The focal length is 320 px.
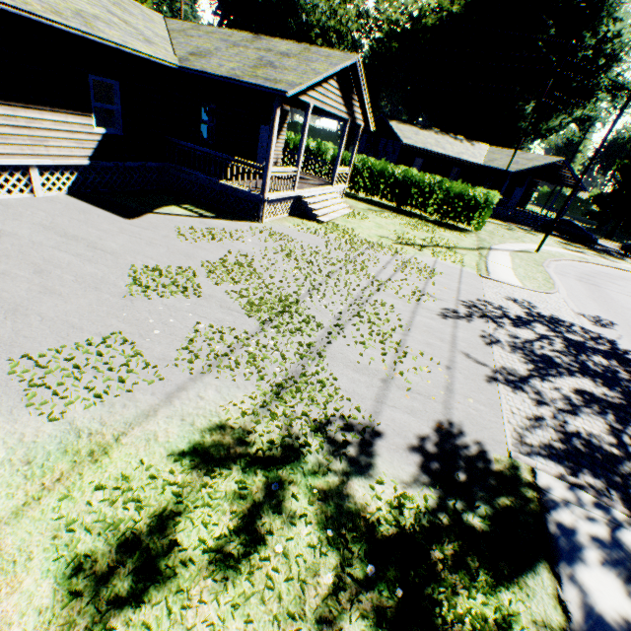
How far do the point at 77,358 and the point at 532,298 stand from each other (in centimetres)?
1421

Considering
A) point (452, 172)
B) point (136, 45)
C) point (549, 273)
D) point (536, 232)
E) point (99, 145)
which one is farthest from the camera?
point (452, 172)

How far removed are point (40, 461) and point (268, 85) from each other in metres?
11.3

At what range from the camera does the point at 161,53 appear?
10.7 m

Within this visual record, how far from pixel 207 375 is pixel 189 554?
248cm

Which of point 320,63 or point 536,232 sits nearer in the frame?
point 320,63

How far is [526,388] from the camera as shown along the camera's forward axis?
266 inches

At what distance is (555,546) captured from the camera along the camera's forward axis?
3812 mm

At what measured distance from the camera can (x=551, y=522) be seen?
13.4 feet

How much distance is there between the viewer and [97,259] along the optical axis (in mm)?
7344

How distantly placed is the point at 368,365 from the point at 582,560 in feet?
12.5

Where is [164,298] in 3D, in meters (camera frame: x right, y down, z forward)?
(-3.18, -0.36, 6.62)

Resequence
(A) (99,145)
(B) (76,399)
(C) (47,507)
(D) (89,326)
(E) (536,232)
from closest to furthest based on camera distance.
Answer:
(C) (47,507)
(B) (76,399)
(D) (89,326)
(A) (99,145)
(E) (536,232)

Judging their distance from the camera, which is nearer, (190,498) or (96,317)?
(190,498)

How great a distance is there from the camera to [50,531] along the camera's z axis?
9.62 feet

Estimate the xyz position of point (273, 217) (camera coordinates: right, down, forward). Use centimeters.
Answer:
(-181, -423, 1362)

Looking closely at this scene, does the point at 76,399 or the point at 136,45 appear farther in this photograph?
the point at 136,45

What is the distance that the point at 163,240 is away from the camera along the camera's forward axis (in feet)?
30.0

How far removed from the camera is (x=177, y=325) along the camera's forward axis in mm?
5941

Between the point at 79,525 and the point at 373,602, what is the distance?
2902 mm

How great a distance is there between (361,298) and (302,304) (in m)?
1.92

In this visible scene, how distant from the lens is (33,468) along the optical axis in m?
3.34

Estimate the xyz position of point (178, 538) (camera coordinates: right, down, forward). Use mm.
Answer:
(-1346, 2201, 3109)
